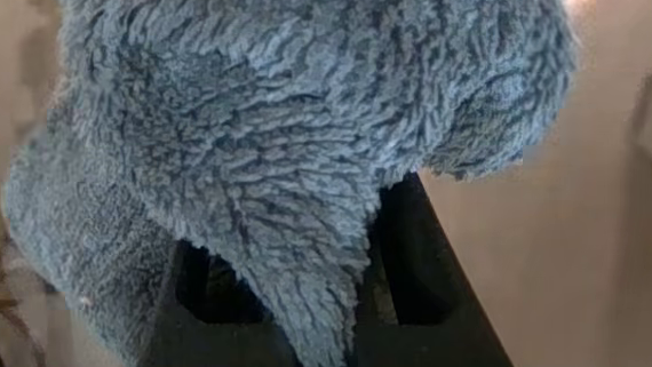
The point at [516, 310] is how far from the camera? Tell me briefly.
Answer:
Looking through the camera, the point at [516, 310] is about 66.2 centimeters away.
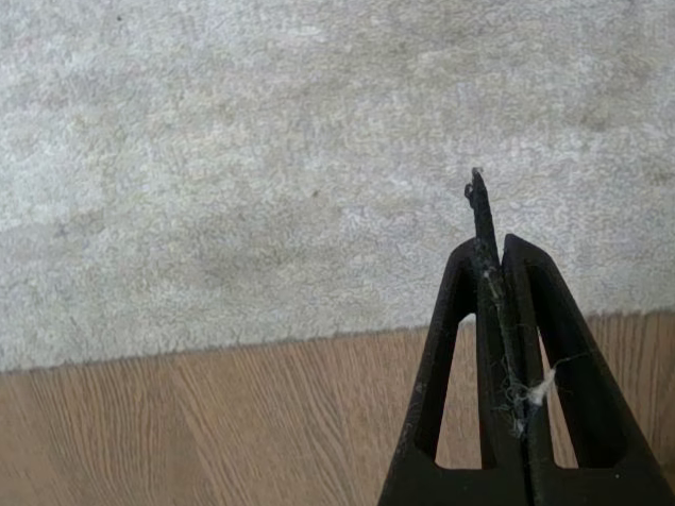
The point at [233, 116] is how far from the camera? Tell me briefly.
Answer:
Looking through the camera, the point at [233, 116] is about 47.0 centimeters away.
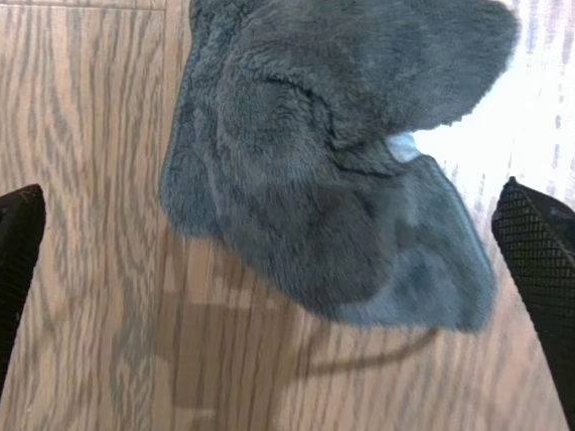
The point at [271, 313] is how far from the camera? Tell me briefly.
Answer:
Looking through the camera, the point at [271, 313] is about 30.1 centimeters away.
